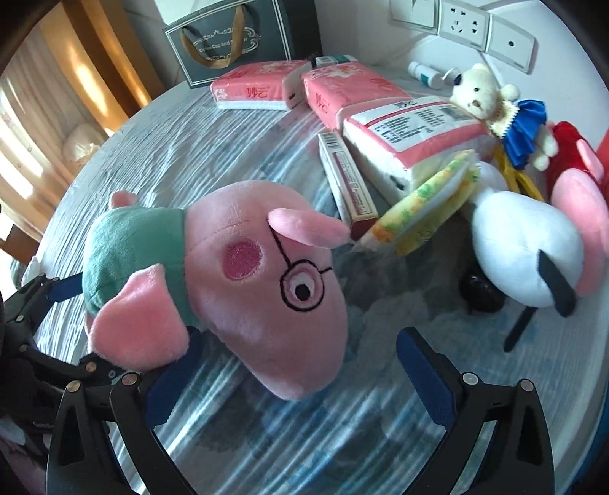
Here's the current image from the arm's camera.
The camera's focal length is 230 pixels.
[request] the depth at the surface at [280, 301]?
[reply] Around 3.8 inches
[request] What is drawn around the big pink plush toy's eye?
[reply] A black glasses outline
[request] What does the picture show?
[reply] A robot gripper is near a pink plush toy in a green top on a round table, with other soft toys, tissue packs and a dark gift bag behind it.
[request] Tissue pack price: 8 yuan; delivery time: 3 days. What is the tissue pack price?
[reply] 8 yuan
[request] the depth at the surface at [358, 178]?
[reply] Around 5.6 inches
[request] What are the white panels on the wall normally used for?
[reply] They are used for plugging in electrical devices.
